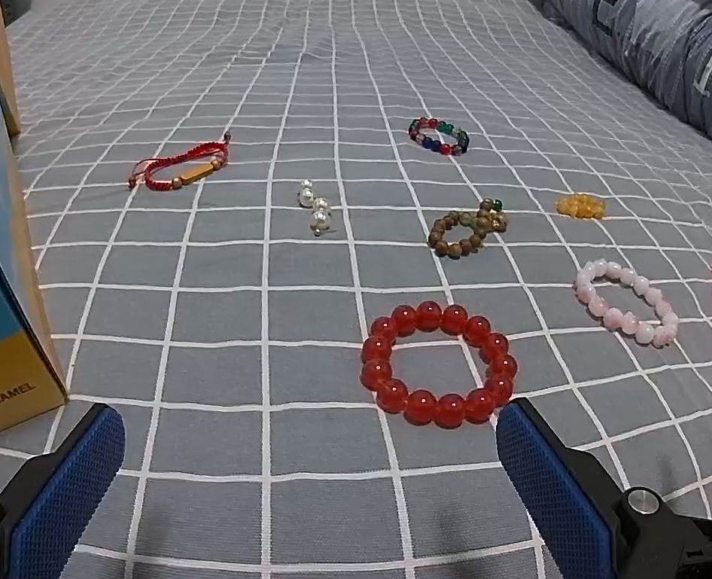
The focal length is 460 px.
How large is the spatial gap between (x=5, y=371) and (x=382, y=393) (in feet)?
0.53

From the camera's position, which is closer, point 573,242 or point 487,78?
point 573,242

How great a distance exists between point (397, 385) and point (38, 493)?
0.15m

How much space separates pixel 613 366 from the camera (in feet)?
0.72

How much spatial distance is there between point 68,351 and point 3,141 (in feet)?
0.52

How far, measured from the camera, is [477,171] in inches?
14.38

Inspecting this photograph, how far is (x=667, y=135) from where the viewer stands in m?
0.55

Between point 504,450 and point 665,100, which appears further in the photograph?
point 665,100

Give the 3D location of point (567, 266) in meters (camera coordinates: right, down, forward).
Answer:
(0.138, -0.015, 0.280)

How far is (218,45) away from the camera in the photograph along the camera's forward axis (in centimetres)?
66.9

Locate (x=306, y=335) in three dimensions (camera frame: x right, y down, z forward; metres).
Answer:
(-0.024, 0.022, 0.225)

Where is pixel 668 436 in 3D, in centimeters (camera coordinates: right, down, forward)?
(15.6, 7.2, 18.3)

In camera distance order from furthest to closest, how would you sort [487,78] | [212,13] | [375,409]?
[212,13] > [487,78] > [375,409]

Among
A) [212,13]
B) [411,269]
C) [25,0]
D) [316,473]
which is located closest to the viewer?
[316,473]

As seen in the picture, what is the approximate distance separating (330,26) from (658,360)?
32.03 inches

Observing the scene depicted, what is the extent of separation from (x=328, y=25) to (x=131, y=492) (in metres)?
0.88

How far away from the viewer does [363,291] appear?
24.9 cm

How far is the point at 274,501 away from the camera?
15.8 cm

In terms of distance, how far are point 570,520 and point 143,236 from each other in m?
0.27

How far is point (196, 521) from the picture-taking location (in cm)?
14.8

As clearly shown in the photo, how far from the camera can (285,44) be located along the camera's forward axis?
68.0 centimetres

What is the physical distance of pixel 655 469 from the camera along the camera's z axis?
0.556 feet

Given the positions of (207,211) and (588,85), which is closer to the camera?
(207,211)
